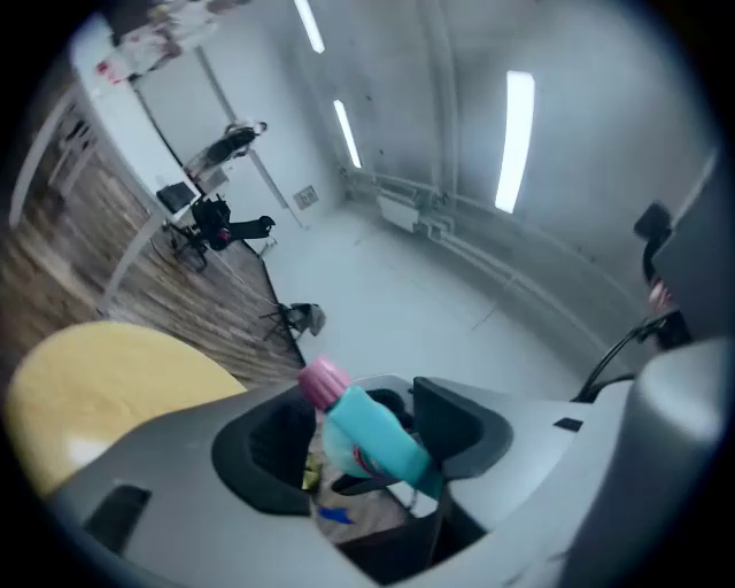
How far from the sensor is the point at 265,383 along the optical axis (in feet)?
5.299

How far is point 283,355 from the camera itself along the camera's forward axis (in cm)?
240.4

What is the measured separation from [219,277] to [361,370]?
2526 millimetres

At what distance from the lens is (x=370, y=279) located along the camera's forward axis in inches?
129.40

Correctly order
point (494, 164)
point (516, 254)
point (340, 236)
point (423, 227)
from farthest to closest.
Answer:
point (340, 236) > point (423, 227) > point (516, 254) > point (494, 164)

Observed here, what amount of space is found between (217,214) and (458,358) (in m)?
3.493

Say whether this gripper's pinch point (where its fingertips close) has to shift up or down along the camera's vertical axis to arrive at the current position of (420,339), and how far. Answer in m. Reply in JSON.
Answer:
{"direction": "down", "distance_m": 0.655}

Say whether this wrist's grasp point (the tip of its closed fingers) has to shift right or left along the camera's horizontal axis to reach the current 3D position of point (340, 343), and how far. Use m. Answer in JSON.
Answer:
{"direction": "left", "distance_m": 0.471}

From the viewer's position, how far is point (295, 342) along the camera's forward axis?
9.606ft

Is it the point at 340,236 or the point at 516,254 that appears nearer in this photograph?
the point at 516,254

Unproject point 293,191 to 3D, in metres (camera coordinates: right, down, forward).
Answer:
(-2.052, -2.742, 4.135)

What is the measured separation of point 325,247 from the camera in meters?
4.172

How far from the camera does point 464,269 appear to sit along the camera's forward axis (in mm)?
2858

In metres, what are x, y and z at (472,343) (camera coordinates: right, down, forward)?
(1.480, 0.749, 2.210)

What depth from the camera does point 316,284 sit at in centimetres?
359.5

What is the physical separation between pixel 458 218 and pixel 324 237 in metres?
3.255

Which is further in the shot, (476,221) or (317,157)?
(317,157)

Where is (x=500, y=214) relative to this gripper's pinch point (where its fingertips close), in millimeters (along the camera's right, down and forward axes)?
(1652, -1035, 1673)

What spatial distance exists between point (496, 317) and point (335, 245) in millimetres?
3637

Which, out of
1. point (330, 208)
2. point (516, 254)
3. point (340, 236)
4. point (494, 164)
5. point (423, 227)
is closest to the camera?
point (494, 164)

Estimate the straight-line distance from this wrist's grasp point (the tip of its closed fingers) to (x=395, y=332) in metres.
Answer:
2.610

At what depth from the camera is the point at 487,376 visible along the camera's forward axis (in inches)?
76.09

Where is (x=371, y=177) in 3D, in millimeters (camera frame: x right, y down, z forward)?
(68, -2837, 3855)

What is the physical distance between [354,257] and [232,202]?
3.364 meters

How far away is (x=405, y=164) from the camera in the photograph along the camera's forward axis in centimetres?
301.7

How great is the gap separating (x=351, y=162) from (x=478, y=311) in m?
4.541

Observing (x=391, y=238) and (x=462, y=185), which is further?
(x=391, y=238)
